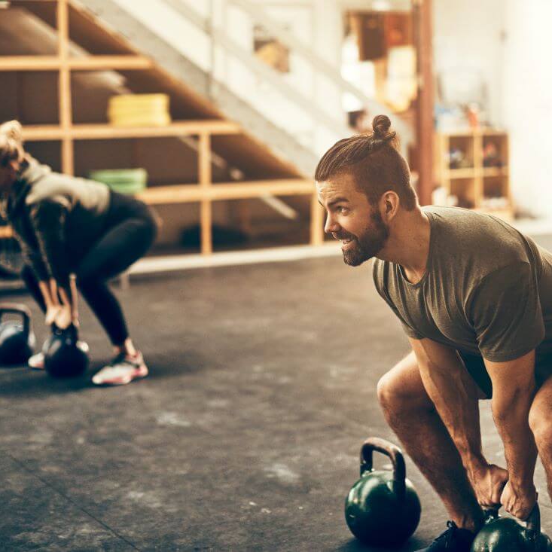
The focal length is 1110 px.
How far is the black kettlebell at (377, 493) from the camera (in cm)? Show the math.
Edges: (382, 438), (382, 548)
True size: about 28.0 cm
Size in the image = 548 - 438 = 110 px
Depth = focal length * true size / size in the image = 1110 * 28.0 / 110 = 282.5 cm
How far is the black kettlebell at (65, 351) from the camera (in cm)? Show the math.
Edges: (70, 324), (70, 377)
True size: about 23.1 cm
Size in the image = 377 - 324 = 53 px
Depth = focal length * true size / size in the image = 1110 * 23.1 / 53 = 483.8 cm
